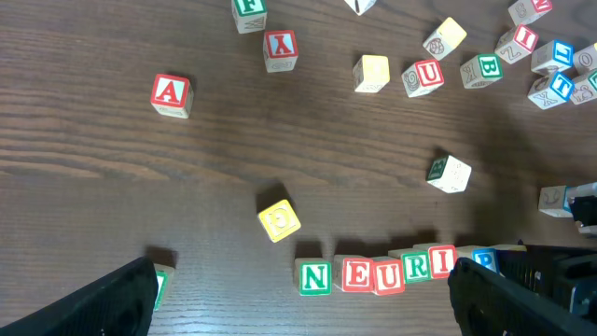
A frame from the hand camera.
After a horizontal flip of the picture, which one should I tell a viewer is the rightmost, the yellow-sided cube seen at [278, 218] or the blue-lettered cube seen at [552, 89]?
the yellow-sided cube
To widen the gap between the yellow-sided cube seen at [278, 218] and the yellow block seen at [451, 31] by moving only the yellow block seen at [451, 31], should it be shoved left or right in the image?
right
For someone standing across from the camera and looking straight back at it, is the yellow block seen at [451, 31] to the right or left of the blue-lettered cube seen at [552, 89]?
right
